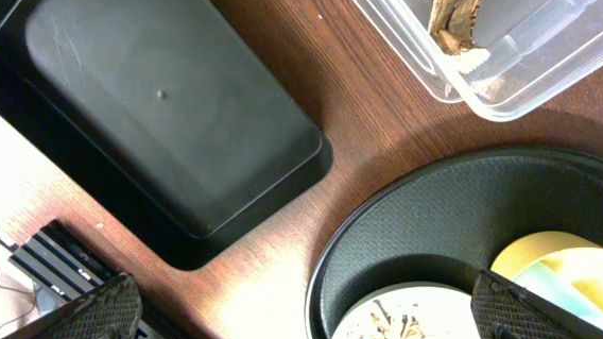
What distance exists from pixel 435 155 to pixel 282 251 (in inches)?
6.86

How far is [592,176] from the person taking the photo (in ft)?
0.97

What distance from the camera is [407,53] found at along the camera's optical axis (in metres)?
0.27

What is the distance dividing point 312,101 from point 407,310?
0.24 m

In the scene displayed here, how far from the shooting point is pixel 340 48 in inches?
10.90

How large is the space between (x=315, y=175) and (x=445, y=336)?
9.13 inches

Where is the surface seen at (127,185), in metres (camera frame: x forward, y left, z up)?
(0.328, 0.164, -0.015)

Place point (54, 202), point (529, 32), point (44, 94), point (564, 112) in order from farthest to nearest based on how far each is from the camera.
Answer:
point (54, 202) > point (44, 94) > point (564, 112) > point (529, 32)

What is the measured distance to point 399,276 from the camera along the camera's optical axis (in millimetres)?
350

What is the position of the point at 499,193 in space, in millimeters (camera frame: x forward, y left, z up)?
(309, -181, -22)

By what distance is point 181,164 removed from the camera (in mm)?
323

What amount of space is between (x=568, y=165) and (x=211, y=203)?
32.6cm

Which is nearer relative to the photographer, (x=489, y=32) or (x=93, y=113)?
(x=489, y=32)

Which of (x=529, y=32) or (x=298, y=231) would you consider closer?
(x=529, y=32)

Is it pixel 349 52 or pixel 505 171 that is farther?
pixel 505 171

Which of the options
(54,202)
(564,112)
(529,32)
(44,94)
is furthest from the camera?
(54,202)

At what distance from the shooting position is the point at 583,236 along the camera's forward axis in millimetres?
319

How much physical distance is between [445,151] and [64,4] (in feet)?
1.11

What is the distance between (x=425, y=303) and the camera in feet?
1.15

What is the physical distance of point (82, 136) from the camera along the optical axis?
1.042 ft

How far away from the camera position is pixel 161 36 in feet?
0.93

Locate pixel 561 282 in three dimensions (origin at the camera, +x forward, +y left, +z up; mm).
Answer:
(288, -223, -97)

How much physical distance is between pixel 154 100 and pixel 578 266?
39.9 cm
